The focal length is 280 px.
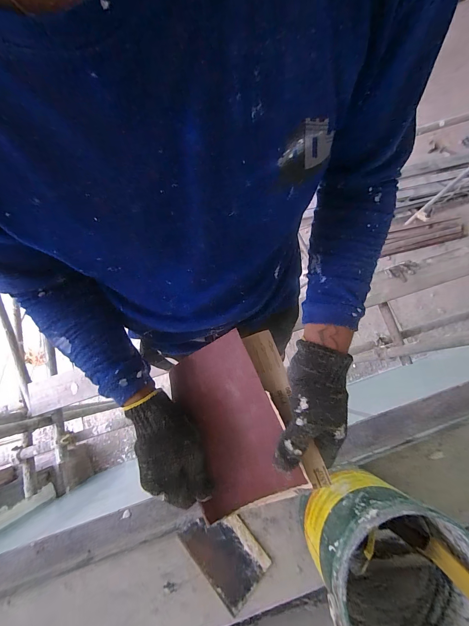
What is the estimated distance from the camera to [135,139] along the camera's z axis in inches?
6.91

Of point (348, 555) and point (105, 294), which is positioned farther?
point (105, 294)

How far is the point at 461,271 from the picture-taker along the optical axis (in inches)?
55.53

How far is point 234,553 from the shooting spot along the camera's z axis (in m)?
0.472

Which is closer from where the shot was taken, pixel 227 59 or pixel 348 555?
pixel 227 59

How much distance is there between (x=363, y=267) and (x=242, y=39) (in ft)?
0.801

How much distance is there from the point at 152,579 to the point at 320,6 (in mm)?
700

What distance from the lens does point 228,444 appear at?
36.3 cm

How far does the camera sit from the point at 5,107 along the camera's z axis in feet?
0.492

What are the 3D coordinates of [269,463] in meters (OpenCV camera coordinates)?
(0.041, 0.181, 0.341)

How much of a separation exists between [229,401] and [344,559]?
0.669 ft

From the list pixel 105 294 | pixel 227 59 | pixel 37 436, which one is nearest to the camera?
pixel 227 59

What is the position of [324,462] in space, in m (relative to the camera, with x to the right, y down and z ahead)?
(0.103, 0.172, 0.325)

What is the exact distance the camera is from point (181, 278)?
0.314 meters

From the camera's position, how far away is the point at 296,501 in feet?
1.623

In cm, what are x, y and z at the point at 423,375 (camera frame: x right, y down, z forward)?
(99.9, 33.3, 149.4)

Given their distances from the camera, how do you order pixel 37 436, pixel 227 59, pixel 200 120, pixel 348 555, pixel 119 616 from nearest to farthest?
pixel 227 59 < pixel 200 120 < pixel 348 555 < pixel 119 616 < pixel 37 436

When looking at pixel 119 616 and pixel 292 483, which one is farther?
pixel 119 616

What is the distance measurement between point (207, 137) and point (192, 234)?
0.085 metres

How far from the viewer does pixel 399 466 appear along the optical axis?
0.511 m

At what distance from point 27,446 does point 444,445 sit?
1.664m

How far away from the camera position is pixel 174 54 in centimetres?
14.6

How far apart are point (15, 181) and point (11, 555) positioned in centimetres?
95.2
